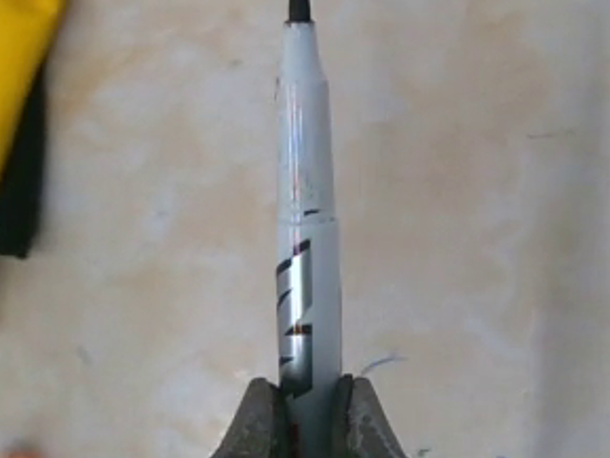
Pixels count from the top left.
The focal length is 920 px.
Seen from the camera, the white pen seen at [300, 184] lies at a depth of 13.4 cm.
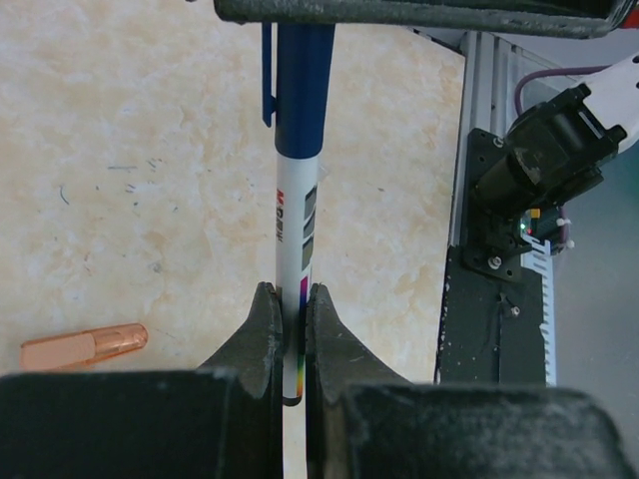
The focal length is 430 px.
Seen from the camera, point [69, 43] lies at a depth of 41.8 cm.
